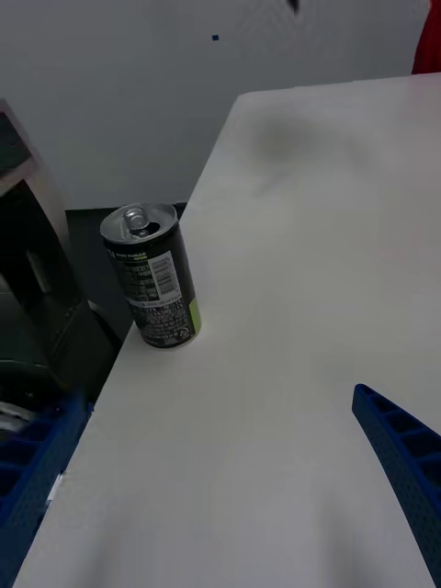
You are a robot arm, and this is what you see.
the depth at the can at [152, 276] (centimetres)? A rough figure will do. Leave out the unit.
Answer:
24
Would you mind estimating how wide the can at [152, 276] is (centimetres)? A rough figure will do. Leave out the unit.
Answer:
5
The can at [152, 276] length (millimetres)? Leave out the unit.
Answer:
109
